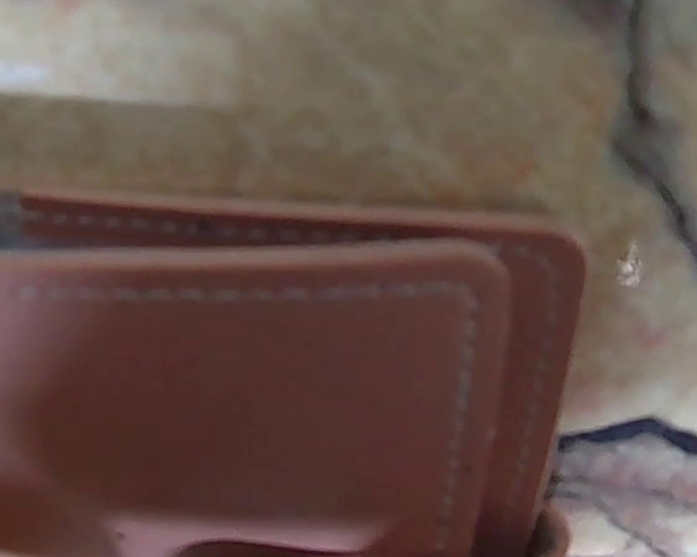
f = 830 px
Judging by eye, pixel x=500, y=364 is 0.078 m from the camera.
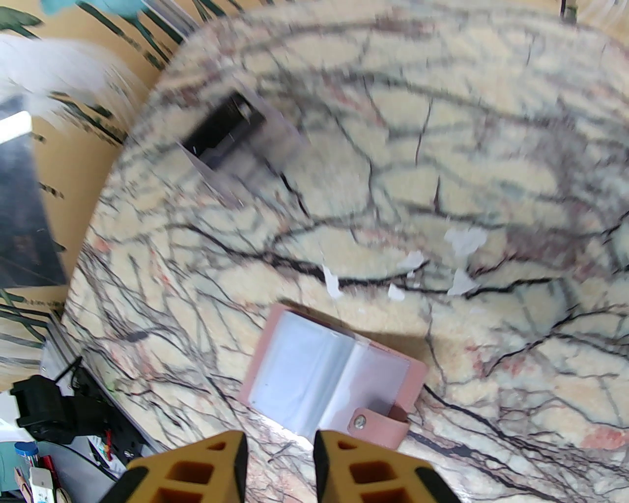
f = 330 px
Judging by eye, pixel x=153, y=45 is 0.591 m from the camera.
